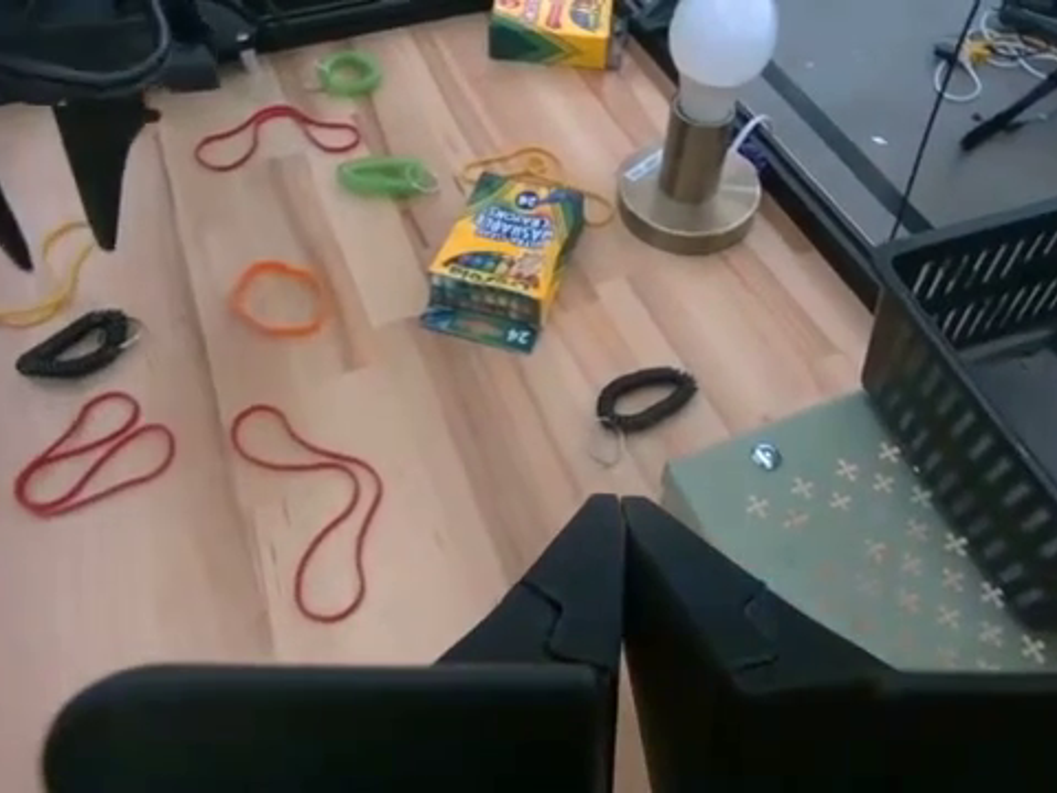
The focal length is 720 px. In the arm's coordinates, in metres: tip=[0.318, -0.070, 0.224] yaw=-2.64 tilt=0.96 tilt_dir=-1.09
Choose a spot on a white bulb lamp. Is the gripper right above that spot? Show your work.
White bulb lamp: at (688, 183)
Where the gripper would land: (569, 758)
Error right in the image ≈ 0.076 m
Error up in the image ≈ 0.332 m
Image right, in the arm's axes = (cos(yaw), sin(yaw)) = (cos(-2.64), sin(-2.64)) = (-0.877, -0.481)
Image up, in the arm's axes = (-sin(yaw), cos(yaw)) = (0.481, -0.877)
Move = error right × image right + error up × image up = 0.076 × (-0.877, -0.481) + 0.332 × (0.481, -0.877) = (0.093, -0.328) m
Goal = tip + move = (0.318, -0.070) + (0.093, -0.328) = (0.411, -0.398) m
Distance to move = √(0.093² + (-0.328)²) = 0.341 m
Lined up (within 0.02 m)? 0.341 ≥ 0.02, so no
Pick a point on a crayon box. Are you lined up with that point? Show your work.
Crayon box: at (496, 267)
Where the gripper would land: (569, 758)
Error right in the image ≈ -0.044 m
Error up in the image ≈ 0.263 m
Image right, in the arm's axes = (cos(yaw), sin(yaw)) = (cos(-2.64), sin(-2.64)) = (-0.877, -0.481)
Image up, in the arm's axes = (-sin(yaw), cos(yaw)) = (0.481, -0.877)
Move = error right × image right + error up × image up = -0.044 × (-0.877, -0.481) + 0.263 × (0.481, -0.877) = (0.165, -0.209) m
Goal = tip + move = (0.318, -0.070) + (0.165, -0.209) = (0.483, -0.279) m
Distance to move = √(0.165² + (-0.209)²) = 0.266 m
Lined up (within 0.02 m)? 0.266 ≥ 0.02, so no
